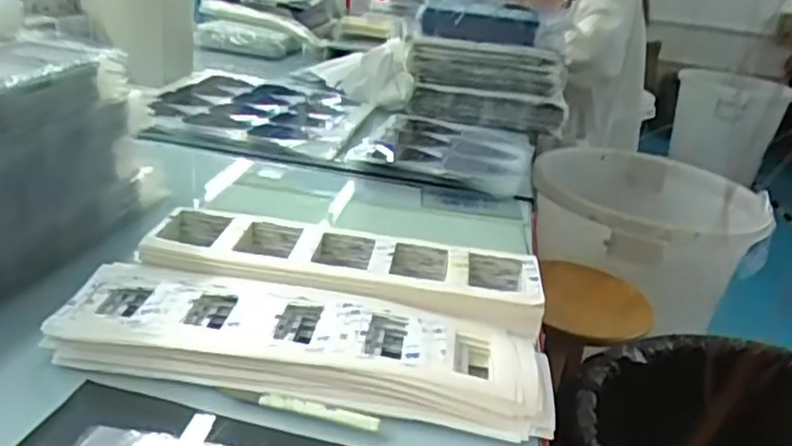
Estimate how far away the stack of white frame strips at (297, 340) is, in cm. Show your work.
Endpoints: (48, 317), (553, 401)
Actual span: about 35.8 cm
Apparent span = sqrt((553 - 48)^2 + (401 - 317)^2) = 512 px
Focal length: about 710 px
Distance = focal length * actual span / apparent span = 710 * 35.8 / 512 = 49.6 cm
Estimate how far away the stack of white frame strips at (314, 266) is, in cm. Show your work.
Endpoints: (157, 225), (543, 299)
Actual span: about 32.1 cm
Apparent span = sqrt((543 - 157)^2 + (299 - 225)^2) = 393 px
Distance = focal length * actual span / apparent span = 710 * 32.1 / 393 = 58.0 cm
